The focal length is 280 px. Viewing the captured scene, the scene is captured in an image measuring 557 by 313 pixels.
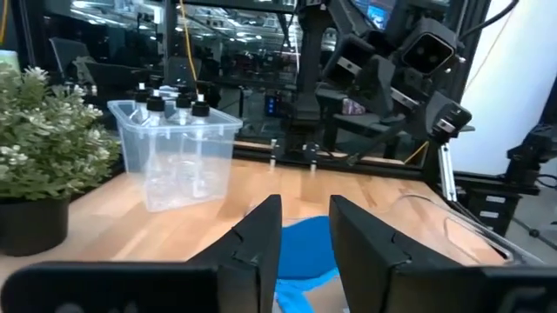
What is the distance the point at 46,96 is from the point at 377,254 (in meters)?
0.400

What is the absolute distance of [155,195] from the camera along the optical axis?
0.464 m

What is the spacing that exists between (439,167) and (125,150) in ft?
2.399

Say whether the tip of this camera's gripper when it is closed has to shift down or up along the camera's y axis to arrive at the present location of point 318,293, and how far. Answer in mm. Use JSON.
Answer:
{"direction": "down", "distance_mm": 143}

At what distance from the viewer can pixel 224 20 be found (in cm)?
338.8

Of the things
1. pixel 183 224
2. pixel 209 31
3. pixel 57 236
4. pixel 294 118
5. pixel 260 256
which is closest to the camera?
pixel 260 256

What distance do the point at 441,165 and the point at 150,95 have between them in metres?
0.680

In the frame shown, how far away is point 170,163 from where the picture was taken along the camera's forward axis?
0.455 metres

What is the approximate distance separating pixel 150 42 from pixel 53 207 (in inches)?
150.03

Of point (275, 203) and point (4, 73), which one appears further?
point (4, 73)

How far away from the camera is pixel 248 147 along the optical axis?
83.6cm

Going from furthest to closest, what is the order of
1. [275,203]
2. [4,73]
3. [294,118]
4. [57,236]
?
[294,118], [57,236], [4,73], [275,203]

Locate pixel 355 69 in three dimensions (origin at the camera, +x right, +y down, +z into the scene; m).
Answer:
(0.090, -0.110, 0.341)

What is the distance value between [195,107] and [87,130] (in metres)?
0.190

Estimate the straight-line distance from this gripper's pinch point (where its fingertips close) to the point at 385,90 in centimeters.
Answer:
25.5

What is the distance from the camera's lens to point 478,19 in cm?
63.7

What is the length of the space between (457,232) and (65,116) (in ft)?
2.075

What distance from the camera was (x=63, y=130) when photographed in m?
0.305

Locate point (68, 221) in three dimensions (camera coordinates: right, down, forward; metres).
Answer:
(-0.321, 0.093, 0.420)

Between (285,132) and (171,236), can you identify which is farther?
(285,132)

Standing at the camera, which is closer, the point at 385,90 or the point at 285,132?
the point at 385,90

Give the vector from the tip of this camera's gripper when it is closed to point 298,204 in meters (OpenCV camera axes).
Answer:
(0.025, 0.070, 0.449)

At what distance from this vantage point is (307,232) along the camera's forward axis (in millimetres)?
262

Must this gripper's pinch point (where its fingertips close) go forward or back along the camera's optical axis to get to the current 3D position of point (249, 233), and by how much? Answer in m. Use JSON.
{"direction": "back", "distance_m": 0.037}

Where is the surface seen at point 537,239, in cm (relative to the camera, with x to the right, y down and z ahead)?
(208.6, 64.8, 227.1)

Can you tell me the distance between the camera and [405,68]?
1.131 feet

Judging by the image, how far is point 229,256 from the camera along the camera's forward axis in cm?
6.0
